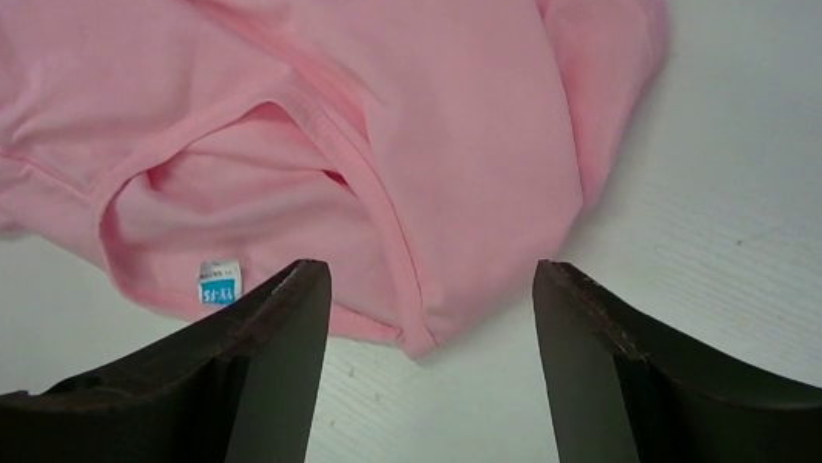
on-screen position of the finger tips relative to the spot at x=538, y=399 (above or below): above
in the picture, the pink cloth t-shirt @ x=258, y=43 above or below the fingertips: above
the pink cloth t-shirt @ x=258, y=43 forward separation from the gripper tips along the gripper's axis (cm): 17
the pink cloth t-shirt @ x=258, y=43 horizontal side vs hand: left
